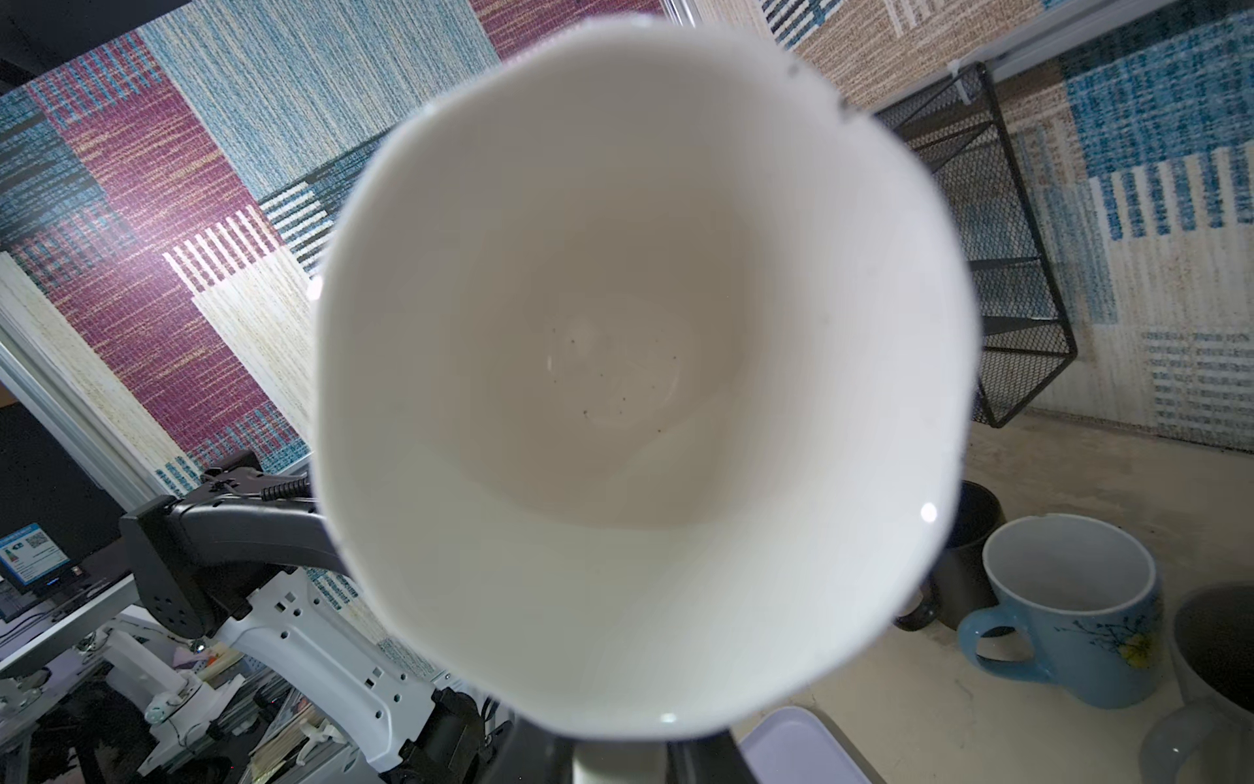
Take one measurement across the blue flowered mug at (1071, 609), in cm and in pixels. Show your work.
Actual size ≈ 11.3 cm
Edge pixels: (1049, 682), (1099, 520)
Apparent size = √((1099 − 1049)² + (682 − 520)²) = 170 px
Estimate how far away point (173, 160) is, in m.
0.580
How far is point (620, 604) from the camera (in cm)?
7.6
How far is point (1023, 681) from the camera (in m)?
0.339
